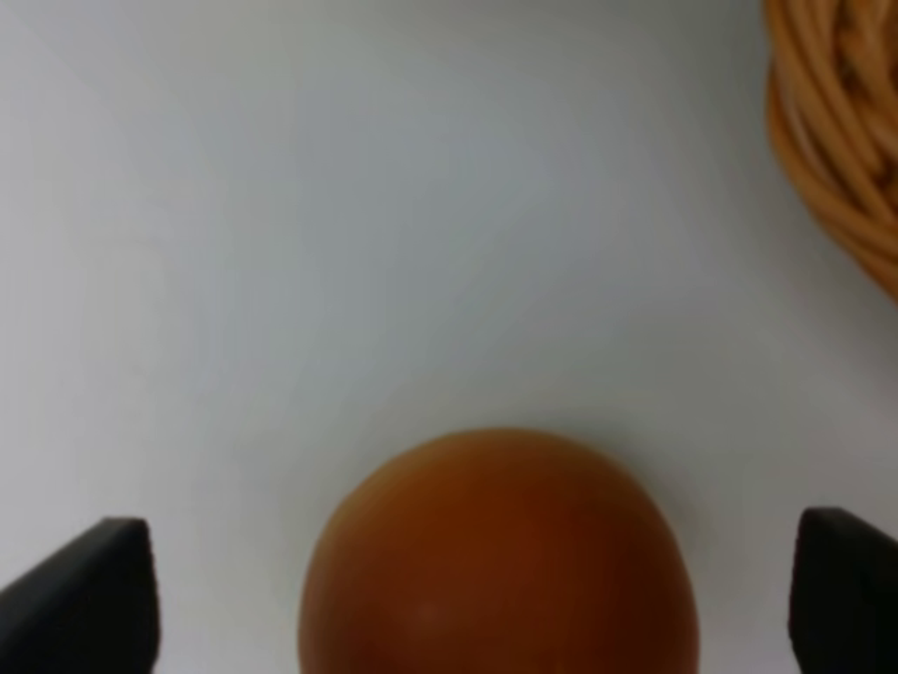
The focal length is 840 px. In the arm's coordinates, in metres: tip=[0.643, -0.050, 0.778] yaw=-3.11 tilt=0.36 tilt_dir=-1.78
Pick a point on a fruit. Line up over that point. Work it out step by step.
Fruit: at (498, 555)
Where the gripper would land: (457, 509)
Error right in the image ≈ 0.006 m
Error up in the image ≈ -0.006 m
Image right, in the arm's axes = (cos(yaw), sin(yaw)) = (cos(-3.11), sin(-3.11)) = (-1.000, -0.032)
Image up, in the arm's axes = (-sin(yaw), cos(yaw)) = (0.032, -1.000)
Move = error right · image right + error up · image up = 0.006 · (-1.000, -0.032) + (-0.006) · (0.032, -1.000) = (-0.006, 0.006) m
New position = tip + move = (0.643, -0.050) + (-0.006, 0.006) = (0.637, -0.044) m
Length of the move = √((-0.006)² + 0.006²) = 0.008 m
Lined up before the move (within 0.02 m)? 0.008 < 0.02, so yes
